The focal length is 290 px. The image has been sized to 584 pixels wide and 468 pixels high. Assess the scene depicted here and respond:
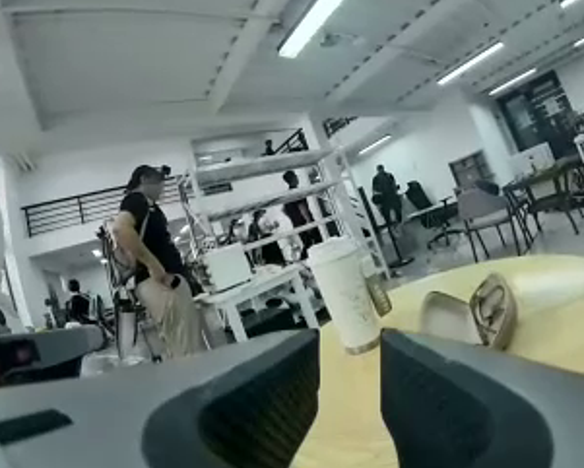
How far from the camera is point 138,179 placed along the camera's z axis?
2.017 meters

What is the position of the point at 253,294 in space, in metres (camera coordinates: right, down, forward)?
(-0.238, 0.366, 1.813)

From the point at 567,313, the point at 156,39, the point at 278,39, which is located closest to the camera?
the point at 567,313

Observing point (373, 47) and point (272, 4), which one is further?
point (373, 47)

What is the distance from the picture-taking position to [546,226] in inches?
100.62

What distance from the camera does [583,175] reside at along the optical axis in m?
2.900

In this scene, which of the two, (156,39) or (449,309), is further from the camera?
(156,39)

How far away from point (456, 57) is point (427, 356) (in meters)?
5.473

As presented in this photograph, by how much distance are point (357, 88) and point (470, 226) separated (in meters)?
2.837

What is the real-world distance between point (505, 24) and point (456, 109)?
163.0 centimetres

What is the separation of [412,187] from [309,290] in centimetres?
253.3

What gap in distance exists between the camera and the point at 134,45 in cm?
215.2

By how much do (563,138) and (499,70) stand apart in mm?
1671

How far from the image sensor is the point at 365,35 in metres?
2.926

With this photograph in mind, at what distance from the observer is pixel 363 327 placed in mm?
467

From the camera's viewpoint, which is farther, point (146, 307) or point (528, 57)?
point (528, 57)

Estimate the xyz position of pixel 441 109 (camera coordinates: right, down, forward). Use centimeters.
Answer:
(254.2, -212.3, 429.5)

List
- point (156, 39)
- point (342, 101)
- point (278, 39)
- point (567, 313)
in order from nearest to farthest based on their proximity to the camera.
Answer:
point (567, 313) → point (156, 39) → point (278, 39) → point (342, 101)

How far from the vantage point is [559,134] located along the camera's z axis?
3510mm

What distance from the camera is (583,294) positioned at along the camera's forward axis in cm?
28.5

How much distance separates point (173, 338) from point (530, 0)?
562.3 cm

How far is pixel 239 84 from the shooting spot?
3.331m

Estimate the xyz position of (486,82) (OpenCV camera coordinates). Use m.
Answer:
(3.324, -2.597, 3.923)
